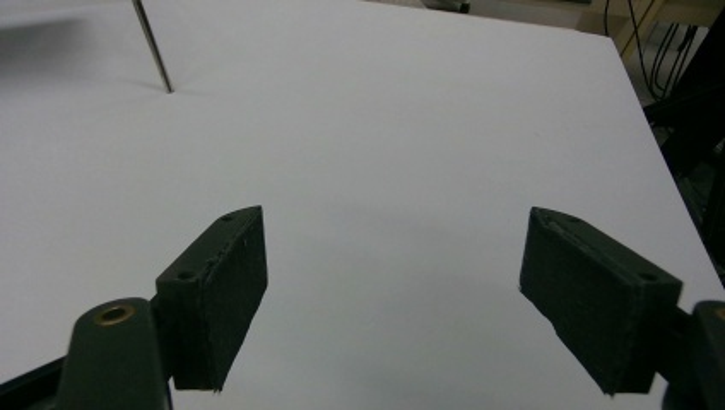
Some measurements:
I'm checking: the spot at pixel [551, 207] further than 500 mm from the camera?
No.
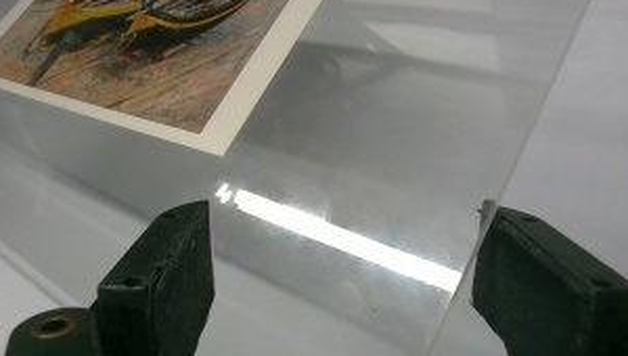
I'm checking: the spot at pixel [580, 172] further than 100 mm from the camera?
Yes.
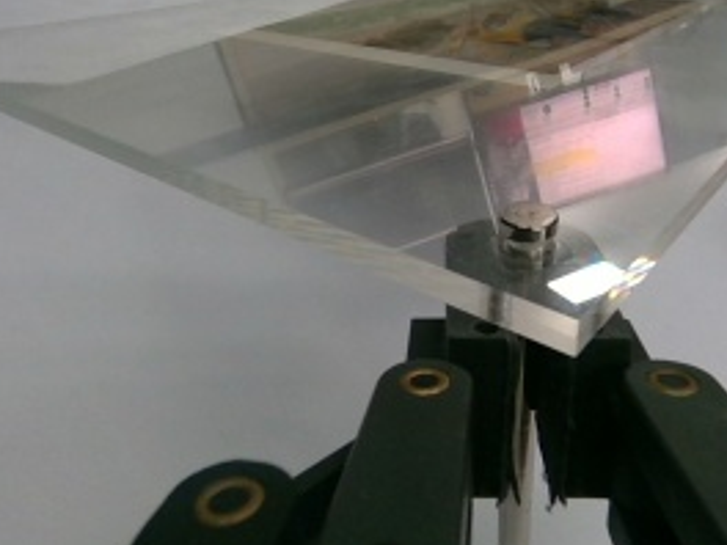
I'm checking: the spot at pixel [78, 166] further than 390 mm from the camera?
No.
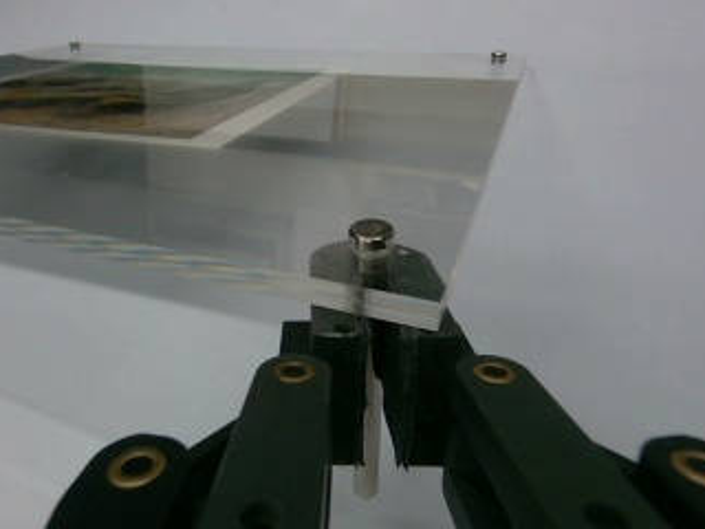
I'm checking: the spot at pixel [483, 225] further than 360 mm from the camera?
No.
